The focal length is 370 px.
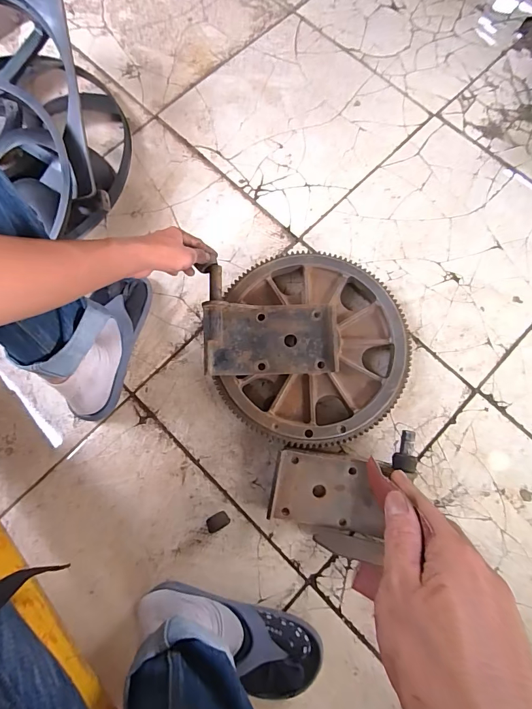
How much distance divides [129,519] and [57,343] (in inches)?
11.91

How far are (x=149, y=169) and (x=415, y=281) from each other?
0.555m

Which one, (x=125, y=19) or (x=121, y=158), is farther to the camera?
(x=125, y=19)

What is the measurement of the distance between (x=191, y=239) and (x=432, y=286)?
42.7 centimetres

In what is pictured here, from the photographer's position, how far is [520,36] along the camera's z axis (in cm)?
79.9

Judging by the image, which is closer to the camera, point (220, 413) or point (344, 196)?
point (220, 413)

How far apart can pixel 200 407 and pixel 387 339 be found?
32.5cm

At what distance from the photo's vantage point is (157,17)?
0.843 meters

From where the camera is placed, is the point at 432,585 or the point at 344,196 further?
the point at 344,196

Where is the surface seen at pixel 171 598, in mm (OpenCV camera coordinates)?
(-126, 325, 497)

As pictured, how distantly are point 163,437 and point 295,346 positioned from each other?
26.2 centimetres

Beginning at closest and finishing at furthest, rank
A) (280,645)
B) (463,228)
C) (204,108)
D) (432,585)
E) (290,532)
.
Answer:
1. (432,585)
2. (280,645)
3. (290,532)
4. (463,228)
5. (204,108)

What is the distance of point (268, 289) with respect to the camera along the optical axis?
0.645 meters

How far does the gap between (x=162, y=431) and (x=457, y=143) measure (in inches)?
30.93

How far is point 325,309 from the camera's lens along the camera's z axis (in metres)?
0.579

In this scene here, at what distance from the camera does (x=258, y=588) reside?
0.556 meters

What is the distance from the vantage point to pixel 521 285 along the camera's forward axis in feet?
2.152

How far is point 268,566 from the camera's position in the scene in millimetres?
563

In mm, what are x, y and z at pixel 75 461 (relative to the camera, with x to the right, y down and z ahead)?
(-308, 173, 605)

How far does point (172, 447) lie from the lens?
609 mm

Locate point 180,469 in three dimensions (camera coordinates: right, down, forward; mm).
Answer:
(-138, 184, 601)

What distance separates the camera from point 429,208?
70.8cm

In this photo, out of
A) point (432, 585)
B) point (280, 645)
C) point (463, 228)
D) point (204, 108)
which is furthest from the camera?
point (204, 108)
